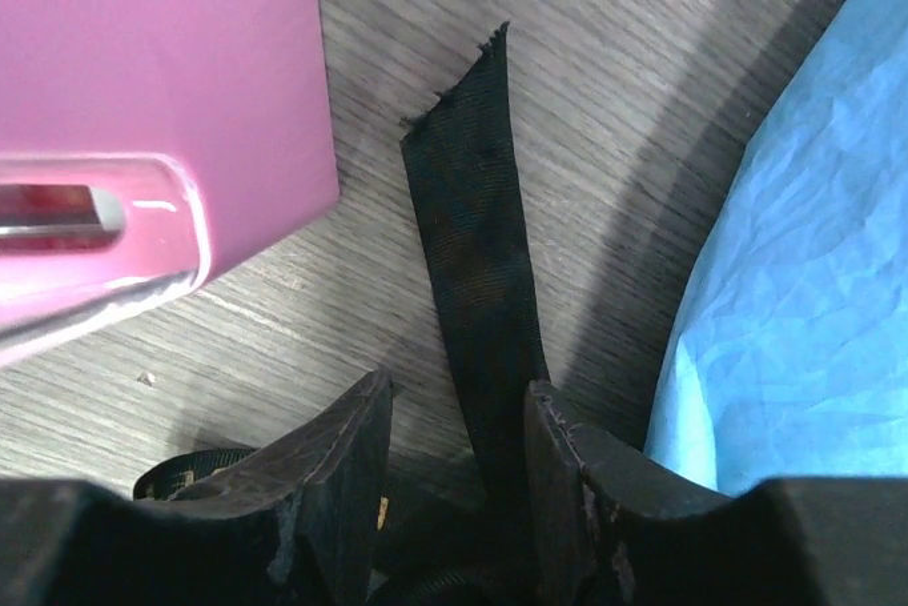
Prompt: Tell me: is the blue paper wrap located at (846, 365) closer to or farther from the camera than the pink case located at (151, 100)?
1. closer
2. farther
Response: 2. farther

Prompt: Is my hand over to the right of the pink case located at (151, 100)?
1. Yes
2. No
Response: 1. Yes

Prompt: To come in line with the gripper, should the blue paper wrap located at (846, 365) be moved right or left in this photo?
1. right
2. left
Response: 2. left

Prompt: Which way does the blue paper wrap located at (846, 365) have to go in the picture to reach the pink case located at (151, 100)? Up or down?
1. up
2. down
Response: 1. up

